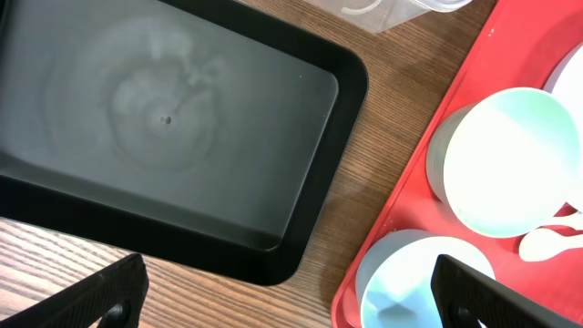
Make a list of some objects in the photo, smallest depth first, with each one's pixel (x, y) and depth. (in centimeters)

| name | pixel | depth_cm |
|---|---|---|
| black plastic tray | [212, 136] | 24.1 |
| red tray | [521, 43] | 26.2 |
| light green cup | [504, 163] | 27.4 |
| light blue cup | [393, 276] | 28.3 |
| white plastic spoon | [539, 244] | 29.2 |

